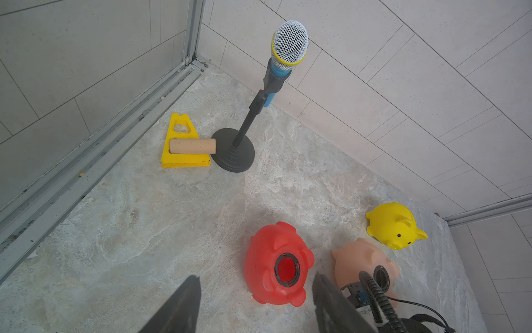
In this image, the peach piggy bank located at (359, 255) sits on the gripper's right.
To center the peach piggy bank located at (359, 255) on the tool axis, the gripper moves 20.0 cm right and 21.0 cm down.
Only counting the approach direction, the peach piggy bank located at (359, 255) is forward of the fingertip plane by 19.6 cm.
